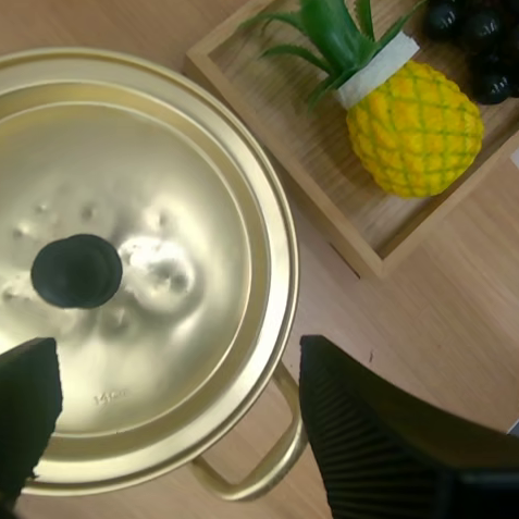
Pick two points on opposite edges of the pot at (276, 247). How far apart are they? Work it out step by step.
Physical span ≈ 17.1 cm
Opposite edges: (85, 49), (85, 494)
Span in the image = 494 − 49 = 445 px
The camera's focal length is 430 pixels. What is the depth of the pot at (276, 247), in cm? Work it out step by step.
Distance from the camera = focal length × physical span ÷ span in the image = 430 × 17.1 ÷ 445 = 16.5 cm
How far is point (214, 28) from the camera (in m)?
0.244
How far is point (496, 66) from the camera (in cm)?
23.1
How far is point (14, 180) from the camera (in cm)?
16.0
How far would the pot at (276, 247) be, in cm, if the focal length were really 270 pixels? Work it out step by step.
Distance from the camera = focal length × physical span ÷ span in the image = 270 × 17.1 ÷ 445 = 10.4 cm
